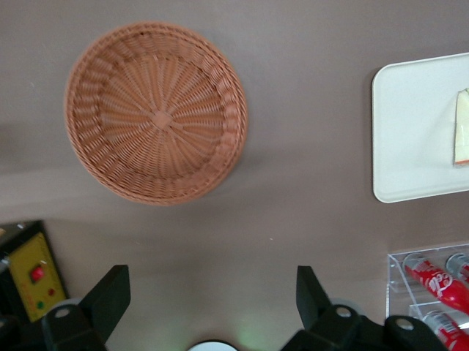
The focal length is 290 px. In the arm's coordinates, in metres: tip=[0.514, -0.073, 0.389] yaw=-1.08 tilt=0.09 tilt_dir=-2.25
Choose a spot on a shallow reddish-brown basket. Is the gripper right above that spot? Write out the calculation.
Shallow reddish-brown basket: at (156, 112)
Spot straight below the gripper: (221, 160)
Gap right in the picture ≈ -0.112 m
Gap up in the picture ≈ 0.084 m
Picture right, in the arm's axes = (cos(yaw), sin(yaw)) = (cos(-1.08), sin(-1.08)) = (0.471, -0.882)
Picture up, in the arm's axes = (-sin(yaw), cos(yaw)) = (0.882, 0.471)
Move = gap right · picture right + gap up · picture up = -0.112 · (0.471, -0.882) + 0.084 · (0.882, 0.471) = (0.021, 0.138) m
New position = tip + move = (0.514, -0.073) + (0.021, 0.138) = (0.535, 0.065) m
Distance to move = √(0.021² + 0.138²) = 0.140 m
Lined up (within 0.02 m)? 0.140 ≥ 0.02, so no
